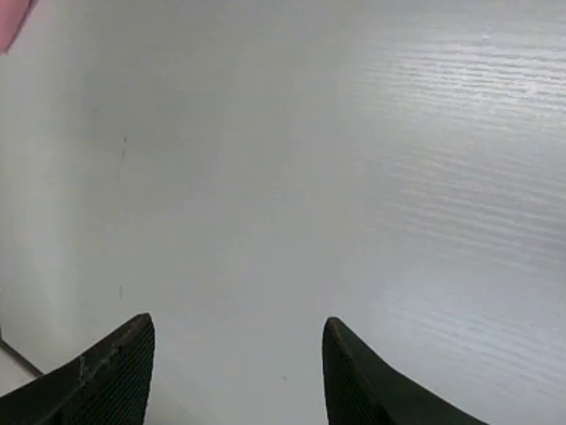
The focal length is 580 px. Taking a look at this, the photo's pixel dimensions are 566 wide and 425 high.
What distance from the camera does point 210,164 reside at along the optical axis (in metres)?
0.404

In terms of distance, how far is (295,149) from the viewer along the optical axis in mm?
349

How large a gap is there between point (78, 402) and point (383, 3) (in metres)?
0.260

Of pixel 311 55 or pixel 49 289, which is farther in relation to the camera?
pixel 49 289

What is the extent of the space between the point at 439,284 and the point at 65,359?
18.77 inches

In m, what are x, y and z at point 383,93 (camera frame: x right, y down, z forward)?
(0.051, -0.060, 0.303)

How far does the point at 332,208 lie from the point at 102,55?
0.254 metres

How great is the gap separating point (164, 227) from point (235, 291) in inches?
3.44

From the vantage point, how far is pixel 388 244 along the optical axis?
1.034 ft

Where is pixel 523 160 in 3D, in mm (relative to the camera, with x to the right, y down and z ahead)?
(106, -23, 261)

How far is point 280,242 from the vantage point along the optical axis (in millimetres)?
369

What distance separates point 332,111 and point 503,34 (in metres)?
0.098

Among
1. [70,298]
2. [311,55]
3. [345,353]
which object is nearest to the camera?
[345,353]

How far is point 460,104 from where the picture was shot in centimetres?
27.6

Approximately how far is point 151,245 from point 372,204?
0.220 metres

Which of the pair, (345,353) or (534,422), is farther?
(534,422)

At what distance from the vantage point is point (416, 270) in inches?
12.04

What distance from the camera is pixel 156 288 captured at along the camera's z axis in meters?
0.475

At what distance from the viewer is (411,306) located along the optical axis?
31.1 centimetres

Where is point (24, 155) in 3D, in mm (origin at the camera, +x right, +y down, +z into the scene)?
(-273, -60, 603)

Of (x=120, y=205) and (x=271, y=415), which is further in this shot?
(x=120, y=205)

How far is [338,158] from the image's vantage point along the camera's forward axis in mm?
329

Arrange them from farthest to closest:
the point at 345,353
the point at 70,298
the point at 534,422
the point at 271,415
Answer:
the point at 70,298 → the point at 271,415 → the point at 534,422 → the point at 345,353
